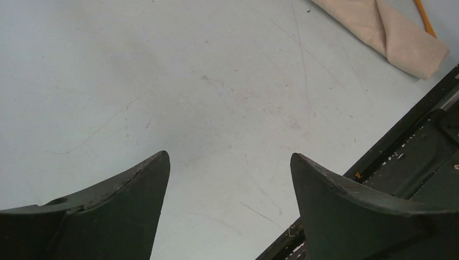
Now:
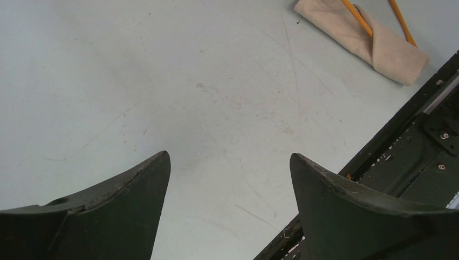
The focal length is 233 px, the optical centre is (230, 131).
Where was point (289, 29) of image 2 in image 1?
[299, 18]
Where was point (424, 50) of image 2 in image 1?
[445, 41]
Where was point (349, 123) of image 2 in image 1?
[360, 119]
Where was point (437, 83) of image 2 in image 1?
[456, 77]
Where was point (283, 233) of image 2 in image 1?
[288, 232]
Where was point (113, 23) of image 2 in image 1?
[115, 11]
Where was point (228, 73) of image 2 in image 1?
[233, 65]
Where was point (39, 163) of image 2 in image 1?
[42, 157]
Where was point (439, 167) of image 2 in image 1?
[455, 167]
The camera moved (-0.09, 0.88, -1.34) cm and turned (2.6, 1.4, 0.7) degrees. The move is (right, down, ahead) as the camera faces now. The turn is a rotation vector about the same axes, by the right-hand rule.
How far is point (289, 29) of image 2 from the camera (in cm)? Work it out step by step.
In image 1: (299, 18)
Lens distortion: small
Corrected for the turn = (299, 18) rotated by (-2.6, -1.4, -0.7) degrees = (290, 31)
Disparity in y = 31 - 29 = 2 px, too small to triangulate
Depth by eye ≈ 45.6 cm
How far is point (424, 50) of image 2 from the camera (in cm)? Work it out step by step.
In image 1: (445, 41)
Lens distortion: small
Corrected for the turn = (445, 41) rotated by (-2.6, -1.4, -0.7) degrees = (430, 52)
Disparity in x = 430 - 424 = 6 px, too small to triangulate
Depth by eye ≈ 45.4 cm
